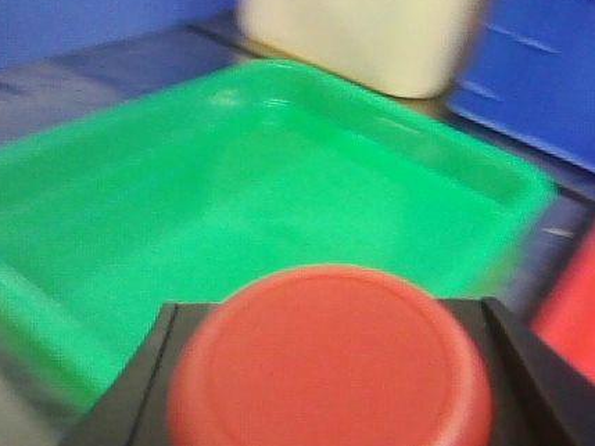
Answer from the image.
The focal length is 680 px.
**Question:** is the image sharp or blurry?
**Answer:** Blurry and soft overall

**Question:** When you look at this photo, can you tell me which of the two, the spot at (x=332, y=391) or the surface at (x=43, y=194), is positioned farther away from the camera that took it?
**Answer:** the surface at (x=43, y=194)

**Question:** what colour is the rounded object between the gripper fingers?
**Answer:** The rounded object is red.

**Question:** Please give distance of the surface at (x=316, y=184) from the surface at (x=218, y=92).
**Answer:** around 0.112 m

**Question:** how far the spot at (x=332, y=391) from the surface at (x=415, y=345)
**Answer:** around 0.013 m

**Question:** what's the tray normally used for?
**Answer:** It's used for holding or carrying items.

**Question:** Need to know if the surface at (x=415, y=345) is further from the camera than the surface at (x=214, y=39). Return a boolean.
**Answer:** false

